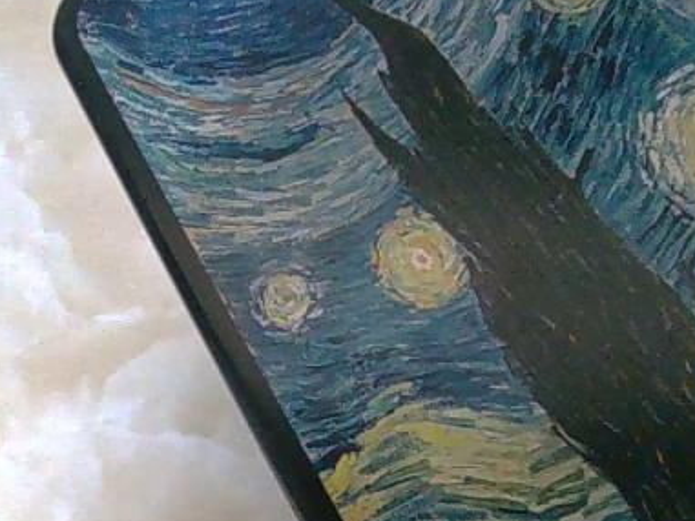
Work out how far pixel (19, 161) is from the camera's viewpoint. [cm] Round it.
roughly 22 centimeters
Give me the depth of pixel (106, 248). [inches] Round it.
roughly 8 inches
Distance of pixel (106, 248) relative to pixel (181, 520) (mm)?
roughly 80 millimeters
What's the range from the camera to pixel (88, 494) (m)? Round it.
roughly 0.18 meters
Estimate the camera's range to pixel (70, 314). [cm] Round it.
roughly 20 centimeters
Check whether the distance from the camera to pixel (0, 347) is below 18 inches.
yep
